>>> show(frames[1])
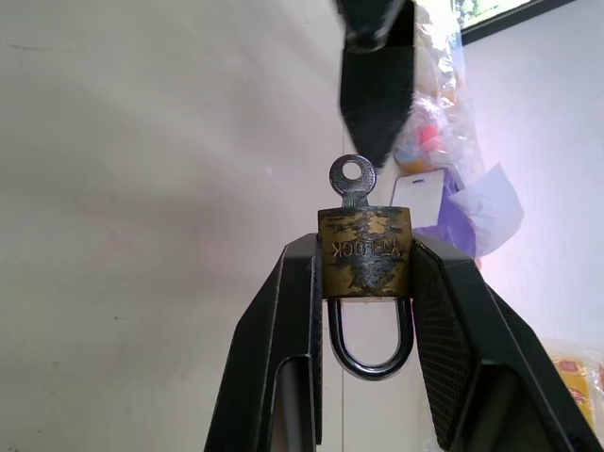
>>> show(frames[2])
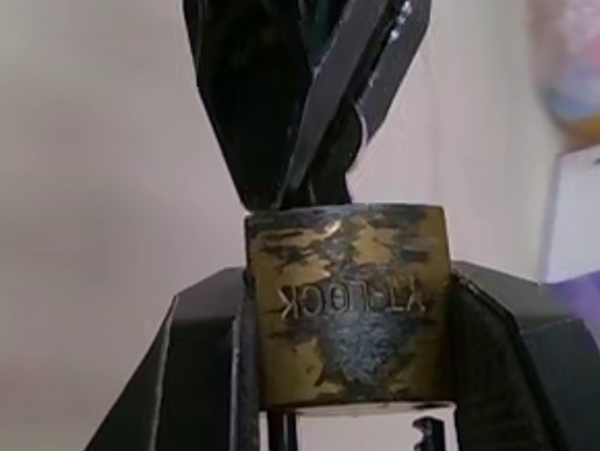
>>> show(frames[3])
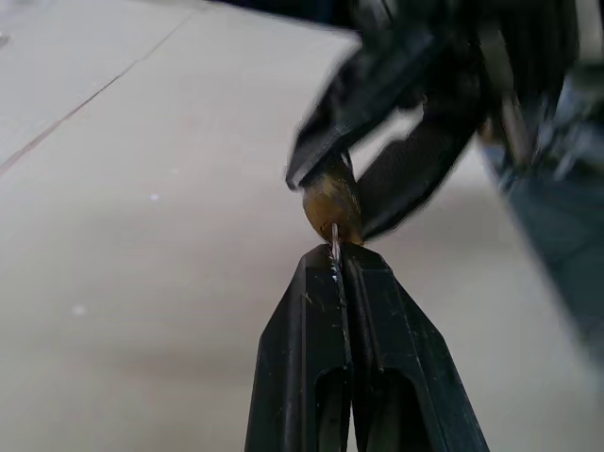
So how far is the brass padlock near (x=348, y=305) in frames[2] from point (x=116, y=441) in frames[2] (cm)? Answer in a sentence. Point (x=116, y=441) in frames[2] lies at a distance from the brass padlock near (x=348, y=305) in frames[2] of about 3.7 centimeters.
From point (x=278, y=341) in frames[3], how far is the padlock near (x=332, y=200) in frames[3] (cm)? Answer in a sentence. The actual distance between point (x=278, y=341) in frames[3] and the padlock near (x=332, y=200) in frames[3] is close to 4.5 centimeters.
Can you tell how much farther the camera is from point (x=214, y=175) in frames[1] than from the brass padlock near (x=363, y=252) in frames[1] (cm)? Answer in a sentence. Relative to the camera, point (x=214, y=175) in frames[1] is deeper than the brass padlock near (x=363, y=252) in frames[1] by 12.4 centimeters.
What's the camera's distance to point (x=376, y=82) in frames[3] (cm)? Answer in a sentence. The distance from the camera to point (x=376, y=82) in frames[3] is 10.2 centimeters.
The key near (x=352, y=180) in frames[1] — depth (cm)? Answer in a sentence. By my estimate, the key near (x=352, y=180) in frames[1] is 10.5 centimeters from the camera.
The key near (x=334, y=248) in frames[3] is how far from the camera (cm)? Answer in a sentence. The image puts the key near (x=334, y=248) in frames[3] at a depth of 9.3 centimeters.
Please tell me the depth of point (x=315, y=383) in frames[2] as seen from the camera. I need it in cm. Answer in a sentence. Along the camera's viewing axis, point (x=315, y=383) in frames[2] is 9.3 centimeters out.
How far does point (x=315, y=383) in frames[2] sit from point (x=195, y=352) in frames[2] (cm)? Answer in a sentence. Measured point to point, point (x=195, y=352) in frames[2] and point (x=315, y=383) in frames[2] are 2.2 centimeters apart.
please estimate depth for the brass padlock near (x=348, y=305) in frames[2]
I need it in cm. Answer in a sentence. From the lens, the brass padlock near (x=348, y=305) in frames[2] is about 9.5 centimeters away.
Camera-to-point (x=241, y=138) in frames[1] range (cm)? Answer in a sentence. The camera sees point (x=241, y=138) in frames[1] at a depth of 24.2 centimeters.
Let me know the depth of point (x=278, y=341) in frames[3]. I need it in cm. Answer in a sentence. The estimated depth of point (x=278, y=341) in frames[3] from the camera is 6.4 centimeters.
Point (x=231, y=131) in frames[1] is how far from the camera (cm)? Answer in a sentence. The estimated depth of point (x=231, y=131) in frames[1] from the camera is 23.6 centimeters.
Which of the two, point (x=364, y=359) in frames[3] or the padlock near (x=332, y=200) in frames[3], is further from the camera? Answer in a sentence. Of the pair point (x=364, y=359) in frames[3] and the padlock near (x=332, y=200) in frames[3], the one farther out is the padlock near (x=332, y=200) in frames[3].
